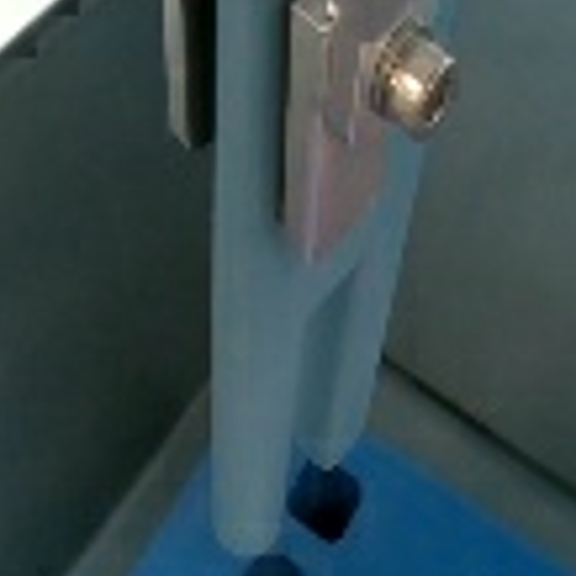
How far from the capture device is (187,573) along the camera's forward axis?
0.911 ft

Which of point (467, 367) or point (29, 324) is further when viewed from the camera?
point (467, 367)

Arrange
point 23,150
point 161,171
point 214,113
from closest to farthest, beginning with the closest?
point 214,113 < point 23,150 < point 161,171

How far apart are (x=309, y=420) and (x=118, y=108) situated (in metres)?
0.12

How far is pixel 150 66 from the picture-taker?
1.027ft

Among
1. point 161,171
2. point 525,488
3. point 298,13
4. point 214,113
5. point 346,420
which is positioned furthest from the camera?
point 525,488

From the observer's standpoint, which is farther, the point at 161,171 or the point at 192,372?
the point at 192,372

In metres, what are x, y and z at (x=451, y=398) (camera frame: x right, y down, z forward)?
(0.071, 0.037, 0.367)

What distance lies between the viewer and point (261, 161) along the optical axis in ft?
0.50

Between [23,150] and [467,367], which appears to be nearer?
[23,150]

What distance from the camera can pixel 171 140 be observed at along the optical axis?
0.33 metres

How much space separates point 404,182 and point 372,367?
5.5cm

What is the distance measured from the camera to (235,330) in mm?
182

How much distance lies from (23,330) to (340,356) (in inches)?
5.15

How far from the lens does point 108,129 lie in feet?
1.00

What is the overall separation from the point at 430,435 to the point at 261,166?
0.23m

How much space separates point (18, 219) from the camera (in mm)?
282

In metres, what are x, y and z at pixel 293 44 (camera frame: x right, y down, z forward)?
(0.001, -0.029, 0.131)

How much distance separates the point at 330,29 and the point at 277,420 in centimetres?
9.5

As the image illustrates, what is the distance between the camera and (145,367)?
0.34 meters

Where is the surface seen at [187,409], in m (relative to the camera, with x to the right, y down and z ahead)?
(-0.045, 0.041, 0.370)

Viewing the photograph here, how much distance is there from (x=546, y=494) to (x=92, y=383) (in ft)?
0.63

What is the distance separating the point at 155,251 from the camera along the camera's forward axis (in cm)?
33.7
